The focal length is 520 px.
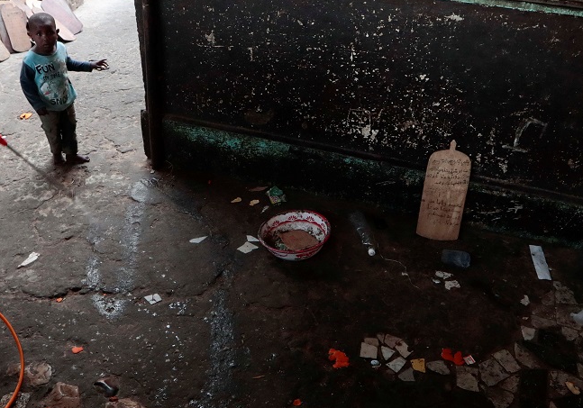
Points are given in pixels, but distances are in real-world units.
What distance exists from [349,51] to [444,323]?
1.93 metres

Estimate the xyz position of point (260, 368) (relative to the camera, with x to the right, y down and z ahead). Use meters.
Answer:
(-0.17, 0.94, 3.02)

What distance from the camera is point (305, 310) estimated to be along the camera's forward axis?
3.36 metres

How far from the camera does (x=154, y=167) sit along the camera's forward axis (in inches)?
183

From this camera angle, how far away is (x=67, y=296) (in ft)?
11.2

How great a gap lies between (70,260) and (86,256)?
109mm

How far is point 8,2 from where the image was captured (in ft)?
22.5

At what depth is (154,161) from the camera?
15.1 ft

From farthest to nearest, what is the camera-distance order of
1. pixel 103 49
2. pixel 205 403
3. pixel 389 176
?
pixel 103 49 → pixel 389 176 → pixel 205 403

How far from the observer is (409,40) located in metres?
3.41

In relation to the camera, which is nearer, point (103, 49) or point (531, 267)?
point (531, 267)

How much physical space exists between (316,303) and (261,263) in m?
0.53

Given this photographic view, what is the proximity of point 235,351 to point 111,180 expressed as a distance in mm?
2126

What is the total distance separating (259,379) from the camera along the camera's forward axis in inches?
117

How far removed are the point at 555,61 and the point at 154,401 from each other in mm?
3103

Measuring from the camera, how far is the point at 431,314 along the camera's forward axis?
335cm

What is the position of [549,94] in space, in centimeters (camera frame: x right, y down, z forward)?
(167, -71, 330)

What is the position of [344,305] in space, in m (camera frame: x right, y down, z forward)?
(0.35, 0.66, 3.40)

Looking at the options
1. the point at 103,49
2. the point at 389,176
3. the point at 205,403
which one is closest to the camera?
the point at 205,403

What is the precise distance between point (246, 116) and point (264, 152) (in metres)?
0.33

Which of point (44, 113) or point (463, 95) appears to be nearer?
point (463, 95)

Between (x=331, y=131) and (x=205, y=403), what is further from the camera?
(x=331, y=131)

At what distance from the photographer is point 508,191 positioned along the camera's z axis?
12.4 feet
